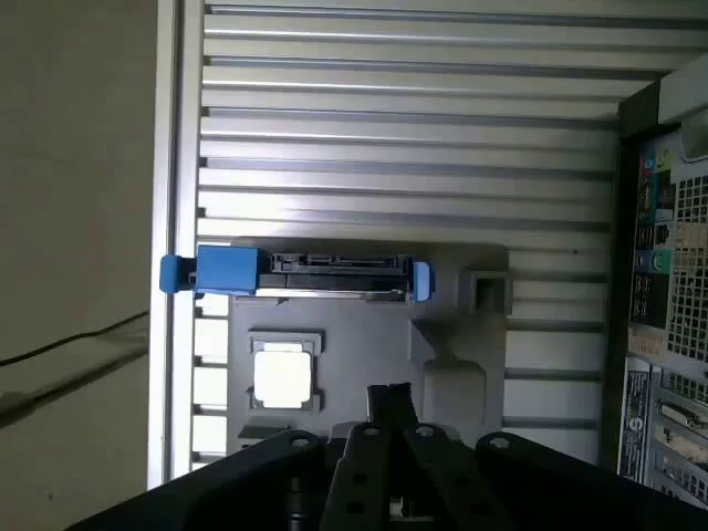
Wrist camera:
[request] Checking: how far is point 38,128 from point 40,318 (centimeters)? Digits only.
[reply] 51.6
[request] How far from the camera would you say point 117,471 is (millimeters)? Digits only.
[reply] 1204
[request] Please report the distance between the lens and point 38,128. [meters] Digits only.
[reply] 1.168
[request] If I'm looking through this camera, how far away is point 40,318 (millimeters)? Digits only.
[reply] 1174
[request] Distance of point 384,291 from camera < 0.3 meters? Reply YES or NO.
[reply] YES.
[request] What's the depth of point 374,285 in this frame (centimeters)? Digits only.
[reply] 19.0
